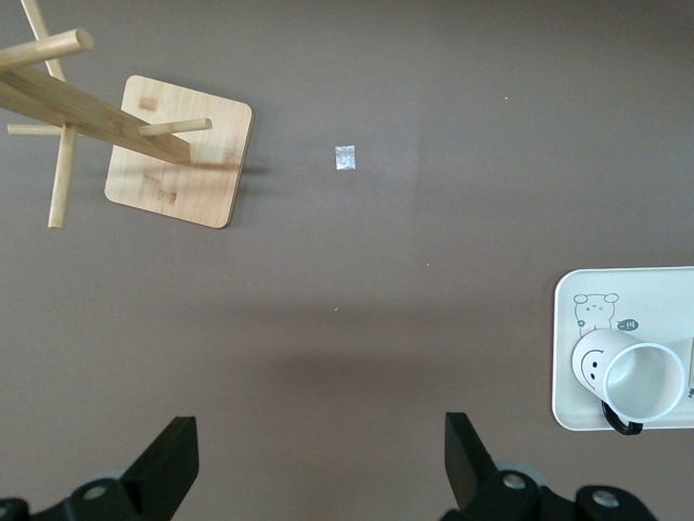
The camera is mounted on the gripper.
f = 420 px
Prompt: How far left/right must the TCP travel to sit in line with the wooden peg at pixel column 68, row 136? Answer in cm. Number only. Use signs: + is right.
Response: -20.4

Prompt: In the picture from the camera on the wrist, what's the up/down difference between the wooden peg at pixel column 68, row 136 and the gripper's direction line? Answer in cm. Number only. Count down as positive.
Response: -14.7

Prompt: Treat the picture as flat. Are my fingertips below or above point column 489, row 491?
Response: above

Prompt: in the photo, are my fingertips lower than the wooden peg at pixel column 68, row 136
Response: yes

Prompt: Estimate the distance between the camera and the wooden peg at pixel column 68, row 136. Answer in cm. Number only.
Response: 31.7

